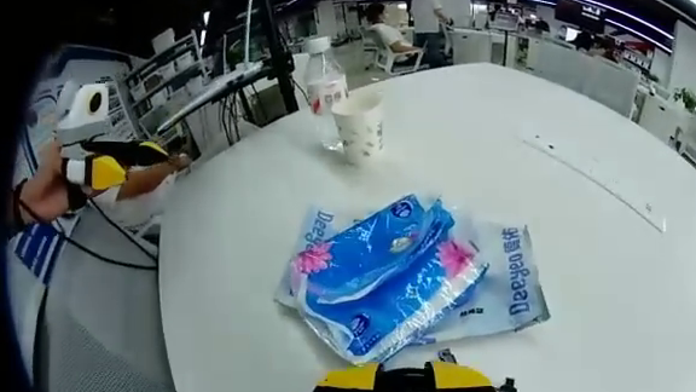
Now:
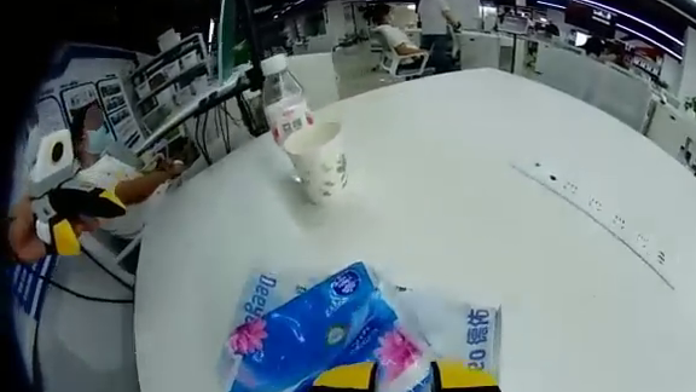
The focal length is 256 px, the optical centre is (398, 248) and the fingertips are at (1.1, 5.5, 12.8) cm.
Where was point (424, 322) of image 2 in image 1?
[473, 231]
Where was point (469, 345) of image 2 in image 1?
[506, 253]
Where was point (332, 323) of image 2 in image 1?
[396, 236]
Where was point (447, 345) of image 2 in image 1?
[490, 252]
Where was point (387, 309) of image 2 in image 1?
[447, 216]
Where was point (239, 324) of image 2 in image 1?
[301, 251]
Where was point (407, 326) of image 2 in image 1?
[460, 235]
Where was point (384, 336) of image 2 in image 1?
[441, 245]
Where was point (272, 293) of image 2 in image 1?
[329, 226]
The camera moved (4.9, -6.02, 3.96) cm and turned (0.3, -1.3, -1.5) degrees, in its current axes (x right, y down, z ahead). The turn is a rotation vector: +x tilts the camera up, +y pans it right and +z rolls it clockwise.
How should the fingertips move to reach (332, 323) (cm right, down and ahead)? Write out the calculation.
Match in image 1: (396, 236)
Lens distortion: small
Corrected for the turn = (396, 236) rotated by (-0.3, 1.3, 1.5) degrees = (402, 237)
Shift in y = 237 - 323 = -86 px
Pixels from centre = 237 - 248 = -11 px
Depth = (focal length · move down - pixels from centre · move ahead) / shift = (256 · (-6.02) - (-11) · 3.96) / (-86) = (-1541.12 - (-43.56)) / (-86) = -1497.56 / (-86) = 17.4 cm
Right of the camera ≈ -4.7 cm
Down from the camera ≈ 5.4 cm
From the fingertips = (right, down, depth) - fingertips = (-4.7, 5.4, 17.4) - (1.1, 5.5, 12.8) = (-5.8, -0.1, 4.6) cm
Between the fingers? no
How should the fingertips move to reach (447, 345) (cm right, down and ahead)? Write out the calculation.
Match in image 1: (490, 252)
Lens distortion: small
Corrected for the turn = (490, 252) rotated by (-0.3, 1.3, 1.5) degrees = (496, 256)
Shift in y = 256 - 345 = -89 px
Pixels from centre = 256 - 248 = 8 px
Depth = (focal length · move down - pixels from centre · move ahead) / shift = (256 · (-6.02) - 8 · 3.96) / (-89) = (-1541.12 - 31.68) / (-89) = -1572.8 / (-89) = 17.7 cm
Right of the camera ≈ 3.6 cm
Down from the camera ≈ 7.1 cm
From the fingertips = (right, down, depth) - fingertips = (3.6, 7.1, 17.7) - (1.1, 5.5, 12.8) = (2.5, 1.6, 4.9) cm
Between the fingers? no
